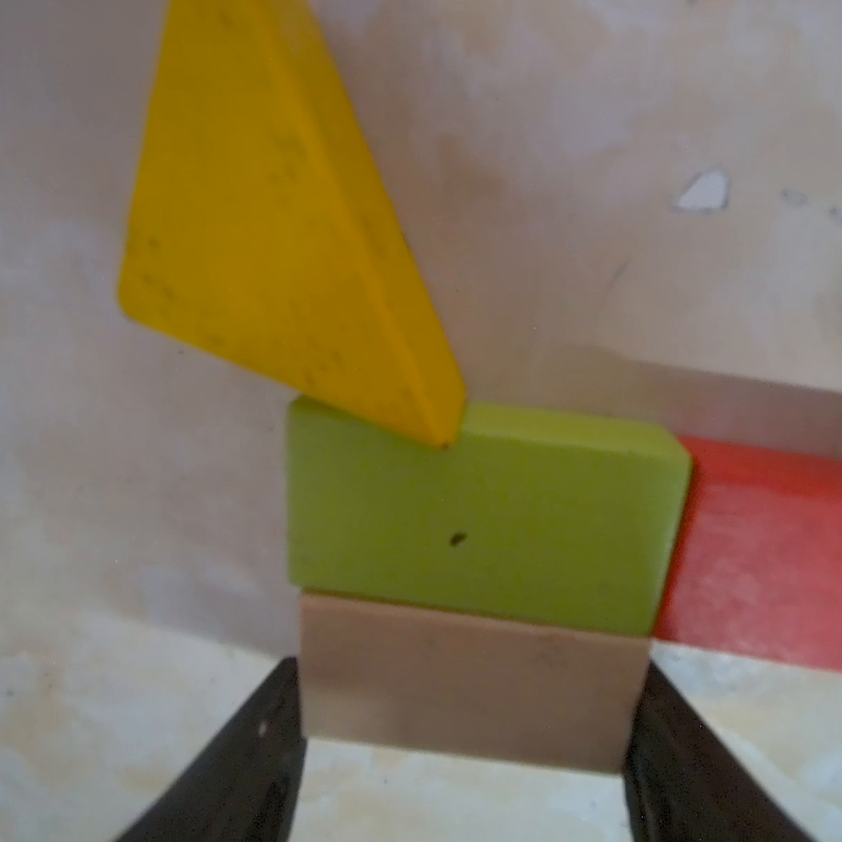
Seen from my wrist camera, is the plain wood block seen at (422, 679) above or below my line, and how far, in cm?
up: 1.3
